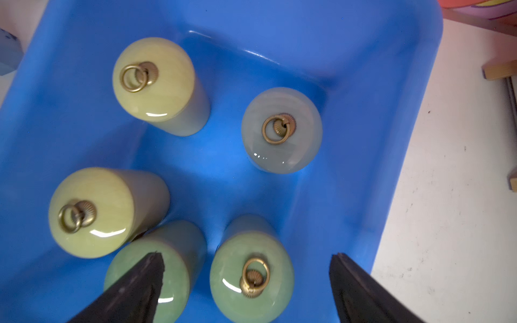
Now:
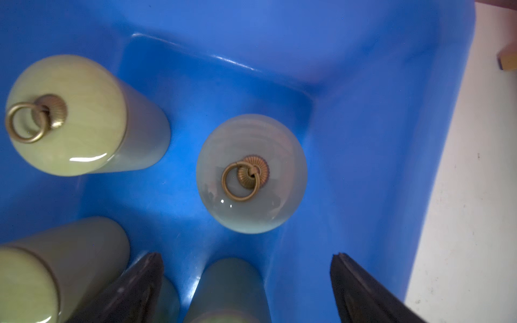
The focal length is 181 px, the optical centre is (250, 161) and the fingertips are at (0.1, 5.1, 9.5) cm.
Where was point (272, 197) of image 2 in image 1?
[296, 144]
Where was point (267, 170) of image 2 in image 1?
[295, 124]
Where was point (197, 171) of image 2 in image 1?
[242, 124]
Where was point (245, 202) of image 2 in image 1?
[278, 145]
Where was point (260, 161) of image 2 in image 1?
[290, 117]
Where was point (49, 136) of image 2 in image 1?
[144, 90]
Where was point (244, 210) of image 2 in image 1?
[276, 152]
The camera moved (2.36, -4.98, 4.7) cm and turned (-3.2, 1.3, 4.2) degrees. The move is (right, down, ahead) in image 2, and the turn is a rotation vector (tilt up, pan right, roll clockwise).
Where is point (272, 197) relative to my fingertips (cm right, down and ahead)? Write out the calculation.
In image 1: (296, 144)
Lens distortion: small
With the camera's turn undone = (296, 144) rotated by (3.2, -1.3, -4.2) degrees = (290, 131)
Disparity in y = 131 - 197 = -66 px
Pixels from centre = 131 - 161 = -30 px
Depth = (focal length * move down - pixels from centre * move ahead) / disparity = (181 * (-4.98) - (-30) * 4.7) / (-66) = (-901.38 - (-141)) / (-66) = -760.38 / (-66) = 11.5 cm
Right of the camera ~ 1.4 cm
Down from the camera ~ 2.1 cm
Offset = (right, down, depth) - fingertips = (1.4, 2.1, 11.5) - (0.1, 5.1, 9.5) = (1.3, -3.0, 2.0) cm
Between the fingers? no
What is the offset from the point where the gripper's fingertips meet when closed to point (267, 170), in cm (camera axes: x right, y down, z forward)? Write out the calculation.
In image 1: (295, 124)
Lens distortion: small
With the camera's turn undone = (295, 124) rotated by (3.2, -1.3, -4.2) degrees = (288, 110)
Disparity in y = 110 - 170 = -60 px
Pixels from centre = 110 - 161 = -51 px
Depth = (focal length * move down - pixels from centre * move ahead) / disparity = (181 * (-4.98) - (-51) * 4.7) / (-60) = (-901.38 - (-239.7)) / (-60) = -661.68 / (-60) = 11.0 cm
Right of the camera = (x - centre x) * depth / focal length = (267 - 250) * 11.0 / 181 = 1.0 cm
Down from the camera = (y - centre y) * depth / focal length = (170 - 161) * 11.0 / 181 = 0.5 cm
Offset = (right, down, depth) - fingertips = (1.0, 0.5, 11.0) - (0.1, 5.1, 9.5) = (0.9, -4.6, 1.5) cm
Between the fingers? no
